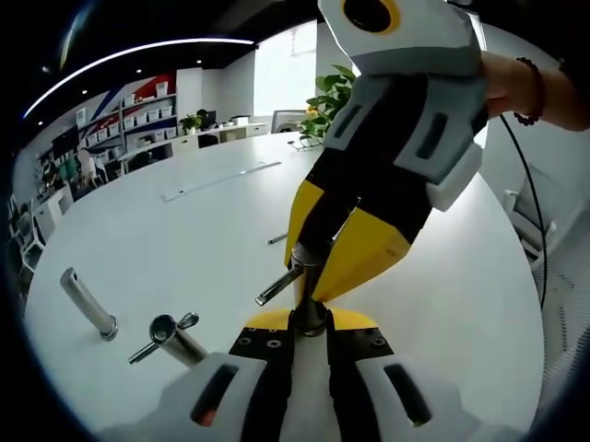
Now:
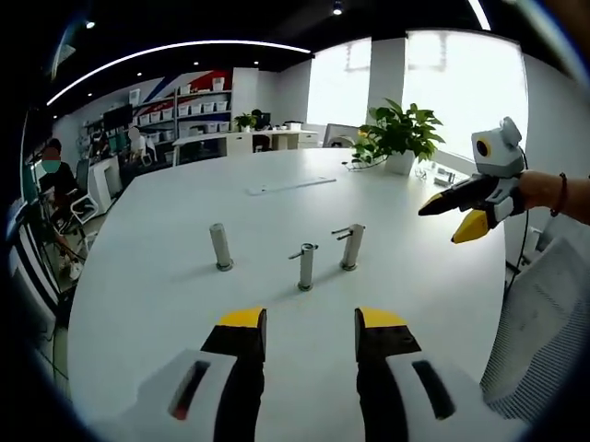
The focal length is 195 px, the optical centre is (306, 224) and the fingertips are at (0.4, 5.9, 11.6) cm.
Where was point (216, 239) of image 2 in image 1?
[73, 295]
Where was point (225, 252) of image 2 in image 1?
[96, 310]
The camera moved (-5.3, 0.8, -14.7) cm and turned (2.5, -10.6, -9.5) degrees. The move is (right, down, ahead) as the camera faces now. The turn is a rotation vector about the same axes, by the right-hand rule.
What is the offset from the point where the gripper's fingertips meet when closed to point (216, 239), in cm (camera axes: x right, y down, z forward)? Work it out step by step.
In image 1: (73, 295)
Lens distortion: too large to triangulate
Depth ≈ 22.7 cm
Right of the camera ≈ -11.4 cm
Down from the camera ≈ 1.9 cm
From the fingertips = (right, down, depth) - fingertips = (-11.4, 1.9, 22.7) - (0.4, 5.9, 11.6) = (-11.8, -4.0, 11.1) cm
Between the fingers? no
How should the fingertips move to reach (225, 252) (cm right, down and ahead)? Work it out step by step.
In image 1: (96, 310)
Lens distortion: too large to triangulate
Depth ≈ 24.2 cm
Right of the camera ≈ -10.8 cm
Down from the camera ≈ 3.7 cm
From the fingertips = (right, down, depth) - fingertips = (-10.8, 3.7, 24.2) - (0.4, 5.9, 11.6) = (-11.2, -2.2, 12.6) cm
Between the fingers? no
